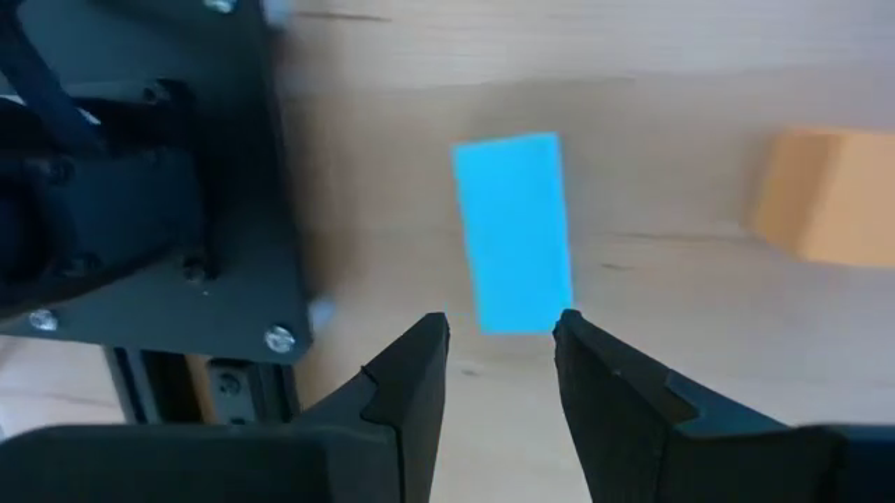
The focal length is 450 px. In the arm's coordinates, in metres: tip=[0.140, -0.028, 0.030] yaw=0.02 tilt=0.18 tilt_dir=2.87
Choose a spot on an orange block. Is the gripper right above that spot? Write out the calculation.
Orange block: at (825, 197)
Where the gripper would land: (503, 287)
Gap right in the picture ≈ 0.079 m
Gap up in the picture ≈ 0.031 m
Picture right, in the arm's axes = (cos(yaw), sin(yaw)) = (cos(0.02), sin(0.02)) = (1.000, 0.020)
Picture up, in the arm's axes = (-sin(yaw), cos(yaw)) = (-0.020, 1.000)
Move = gap right × picture right + gap up × picture up = 0.079 × (1.000, 0.020) + 0.031 × (-0.020, 1.000) = (0.078, 0.033) m
Goal = tip + move = (0.140, -0.028) + (0.078, 0.033) = (0.218, 0.005) m
Length of the move = √(0.078² + 0.033²) = 0.085 m
Lined up (within 0.02 m)? 0.085 ≥ 0.02, so no
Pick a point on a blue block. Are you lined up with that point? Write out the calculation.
Blue block: at (516, 231)
Where the gripper would land: (503, 287)
Gap right in the picture ≈ 0.003 m
Gap up in the picture ≈ 0.018 m
Picture right, in the arm's axes = (cos(yaw), sin(yaw)) = (cos(0.02), sin(0.02)) = (1.000, 0.020)
Picture up, in the arm's axes = (-sin(yaw), cos(yaw)) = (-0.020, 1.000)
Move = gap right × picture right + gap up × picture up = 0.003 × (1.000, 0.020) + 0.018 × (-0.020, 1.000) = (0.003, 0.018) m
Goal = tip + move = (0.140, -0.028) + (0.003, 0.018) = (0.143, -0.010) m
Length of the move = √(0.003² + 0.018²) = 0.018 m
Lined up (within 0.02 m)? 0.018 < 0.02, so yes
